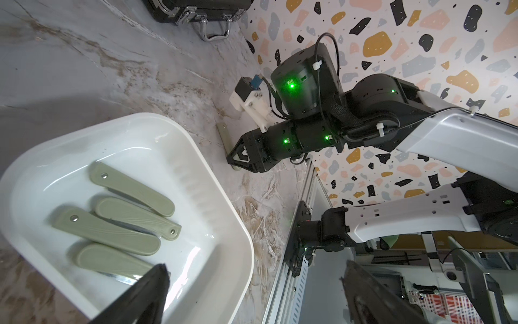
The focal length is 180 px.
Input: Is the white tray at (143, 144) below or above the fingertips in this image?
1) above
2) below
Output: 1) above
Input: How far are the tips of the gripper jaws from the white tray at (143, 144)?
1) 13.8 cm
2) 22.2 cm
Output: 2) 22.2 cm
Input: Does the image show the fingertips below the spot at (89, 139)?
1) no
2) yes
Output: 2) yes
